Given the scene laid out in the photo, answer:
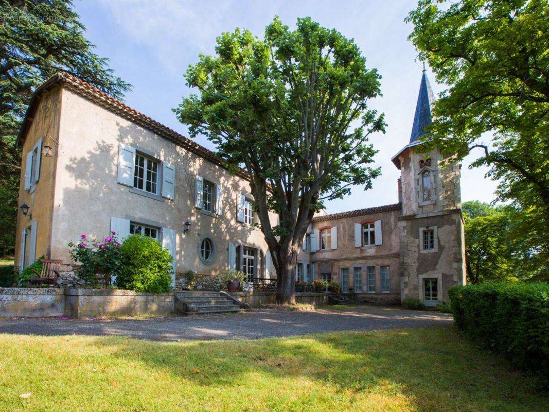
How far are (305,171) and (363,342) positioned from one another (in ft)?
24.7

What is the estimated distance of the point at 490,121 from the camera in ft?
33.4

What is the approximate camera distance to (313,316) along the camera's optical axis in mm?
10209

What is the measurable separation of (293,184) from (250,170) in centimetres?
161

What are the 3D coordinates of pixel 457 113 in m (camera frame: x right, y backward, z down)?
(4.82, -9.43, -2.43)

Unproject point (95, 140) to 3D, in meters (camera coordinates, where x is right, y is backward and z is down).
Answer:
(-5.29, -10.62, -1.94)

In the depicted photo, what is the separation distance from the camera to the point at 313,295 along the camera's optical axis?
54.7 feet

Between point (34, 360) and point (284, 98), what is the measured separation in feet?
31.3

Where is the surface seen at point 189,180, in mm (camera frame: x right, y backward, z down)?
(-3319, -14044, -996)

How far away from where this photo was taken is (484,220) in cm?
2331

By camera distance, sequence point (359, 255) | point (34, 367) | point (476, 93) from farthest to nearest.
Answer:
point (359, 255), point (476, 93), point (34, 367)

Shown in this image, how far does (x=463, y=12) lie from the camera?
9.18 meters

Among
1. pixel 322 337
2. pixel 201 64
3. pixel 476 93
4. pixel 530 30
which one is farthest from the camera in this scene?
pixel 201 64

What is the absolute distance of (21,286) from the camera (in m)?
9.13

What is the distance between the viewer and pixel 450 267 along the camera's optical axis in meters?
16.6

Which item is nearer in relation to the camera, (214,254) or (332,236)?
(214,254)

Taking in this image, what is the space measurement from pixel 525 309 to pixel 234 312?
7780mm

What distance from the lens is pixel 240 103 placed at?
36.9ft

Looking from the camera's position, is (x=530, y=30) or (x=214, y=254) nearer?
(x=530, y=30)

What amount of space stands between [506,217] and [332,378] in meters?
21.8

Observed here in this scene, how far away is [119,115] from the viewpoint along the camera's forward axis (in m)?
11.4

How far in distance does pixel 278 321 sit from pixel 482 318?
453 cm

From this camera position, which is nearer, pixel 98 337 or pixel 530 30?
pixel 98 337
